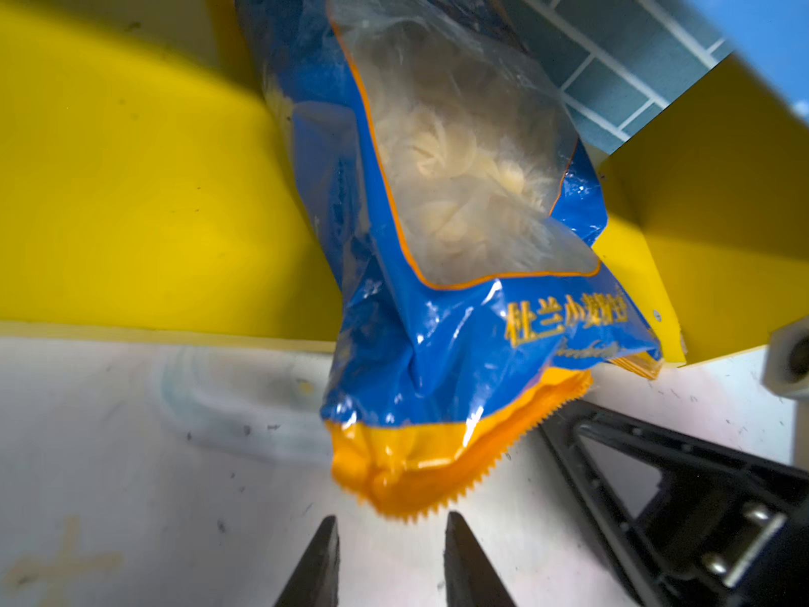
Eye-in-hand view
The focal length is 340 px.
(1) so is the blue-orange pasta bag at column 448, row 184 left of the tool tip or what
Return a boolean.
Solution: False
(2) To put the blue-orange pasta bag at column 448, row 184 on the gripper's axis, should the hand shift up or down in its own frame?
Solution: Up.
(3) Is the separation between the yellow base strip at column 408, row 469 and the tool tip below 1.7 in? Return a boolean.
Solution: True
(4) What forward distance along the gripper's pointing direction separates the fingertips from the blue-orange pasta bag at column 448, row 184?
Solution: 60 mm.
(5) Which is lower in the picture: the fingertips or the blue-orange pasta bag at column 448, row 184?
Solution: The fingertips.
